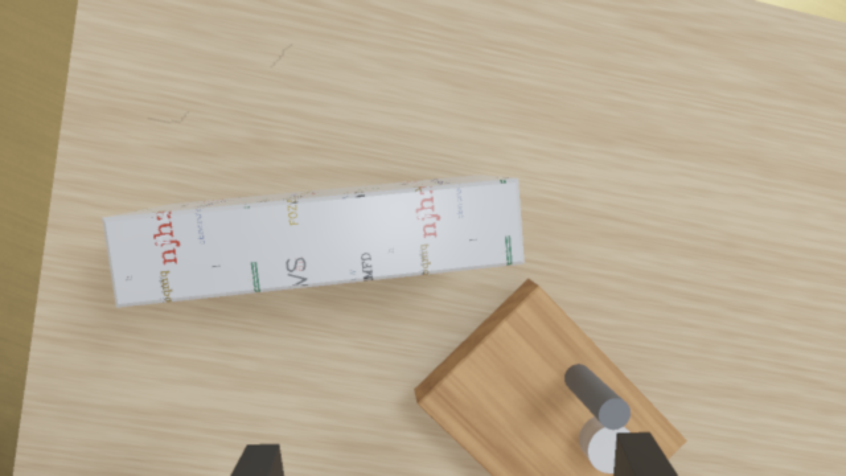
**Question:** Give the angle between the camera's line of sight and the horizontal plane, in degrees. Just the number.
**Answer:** 81

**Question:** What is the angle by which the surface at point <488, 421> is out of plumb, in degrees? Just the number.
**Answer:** 90

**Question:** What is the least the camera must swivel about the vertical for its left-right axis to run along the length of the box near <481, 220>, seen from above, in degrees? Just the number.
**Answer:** 5

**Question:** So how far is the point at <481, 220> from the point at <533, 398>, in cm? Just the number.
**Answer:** 6

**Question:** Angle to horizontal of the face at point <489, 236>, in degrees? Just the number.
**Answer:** 0

